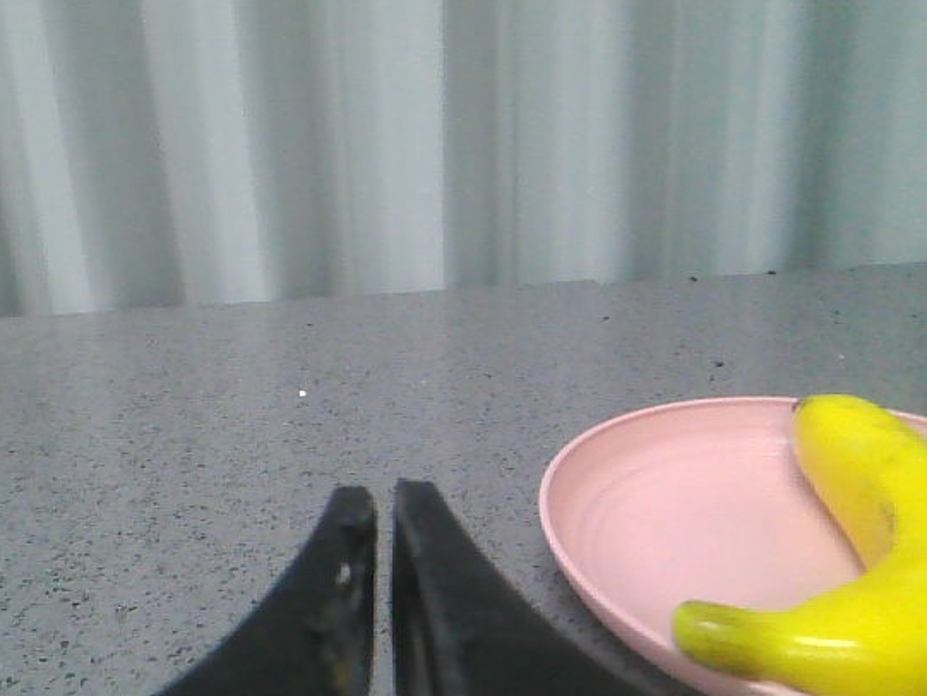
If this photo were printed on thin paper and viewed from the front, which side would the plate near <681, 499> be on, right or left?
Right

For someone looking through this camera's viewfinder, is the plate near <681, 499> on their right or left?
Right

Would the banana near <849, 645> have to move rightward in the picture to reach its centre?
No

